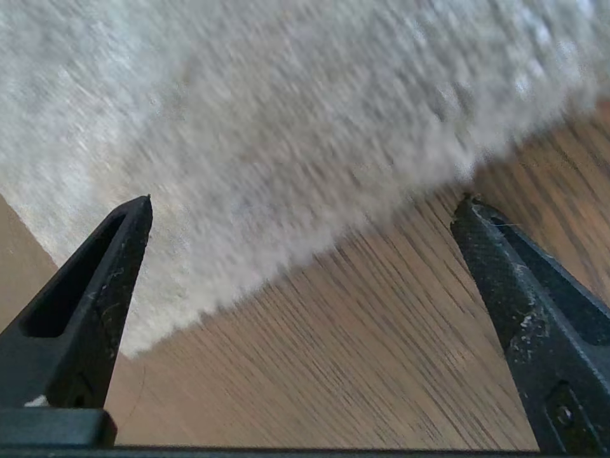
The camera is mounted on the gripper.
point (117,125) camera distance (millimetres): 184
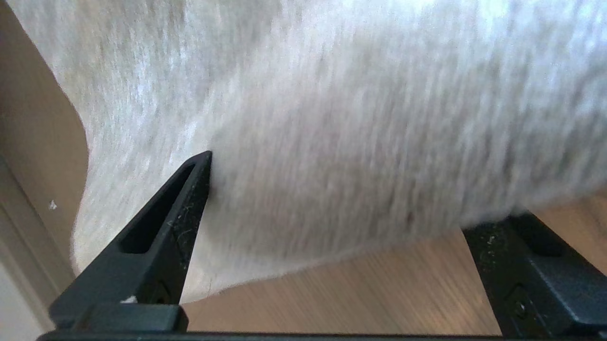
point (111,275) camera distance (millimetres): 67
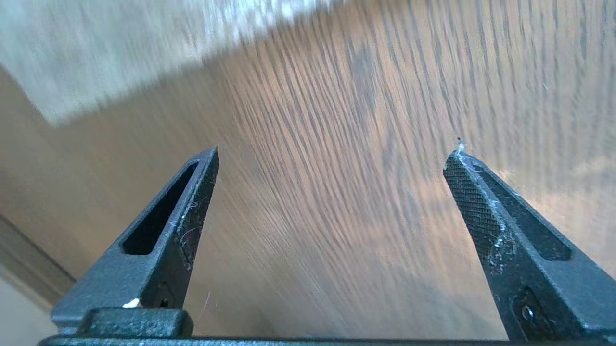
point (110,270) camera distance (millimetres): 69
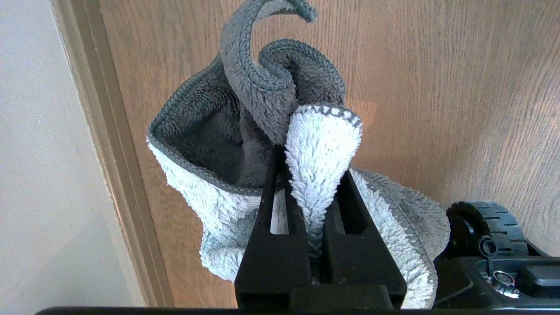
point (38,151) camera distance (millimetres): 377
